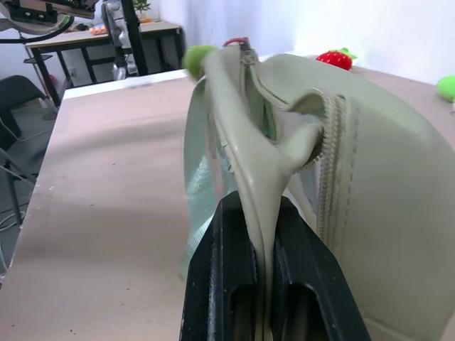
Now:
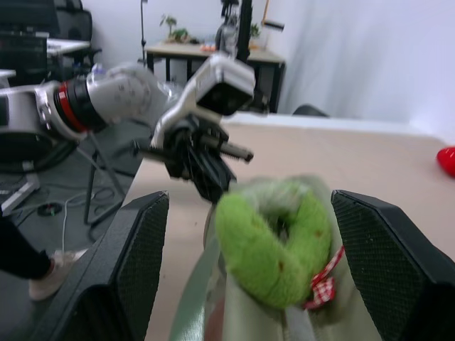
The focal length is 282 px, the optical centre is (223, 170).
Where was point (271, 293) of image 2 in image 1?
moved
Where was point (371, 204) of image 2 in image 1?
on the gripper
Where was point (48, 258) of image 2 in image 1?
out of view
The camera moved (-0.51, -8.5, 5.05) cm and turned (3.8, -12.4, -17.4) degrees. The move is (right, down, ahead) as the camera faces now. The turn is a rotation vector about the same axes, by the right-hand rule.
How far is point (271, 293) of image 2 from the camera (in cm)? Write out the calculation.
In image 1: it moved, so can't triangulate
Estimated depth ≈ 15.5 cm
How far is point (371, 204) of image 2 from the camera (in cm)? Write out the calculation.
In image 1: it moves with the camera, so can't triangulate
Estimated depth ≈ 8.0 cm
